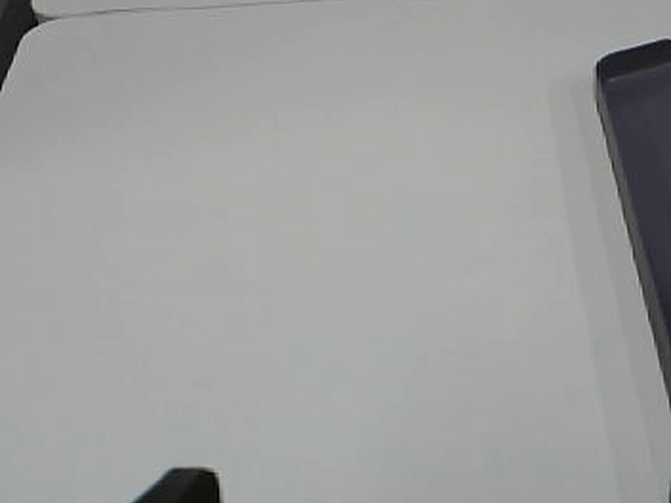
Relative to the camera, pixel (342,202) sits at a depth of 51.3 centimetres.
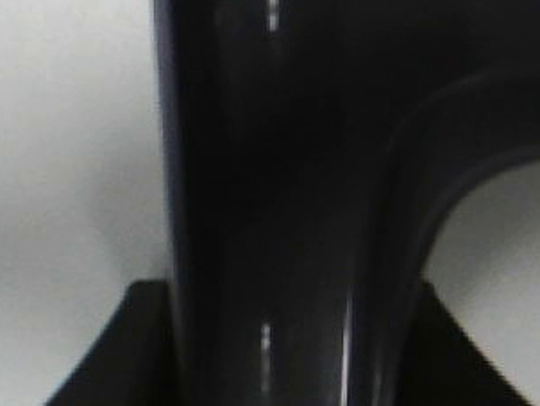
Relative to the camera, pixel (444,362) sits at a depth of 9.6 centimetres.
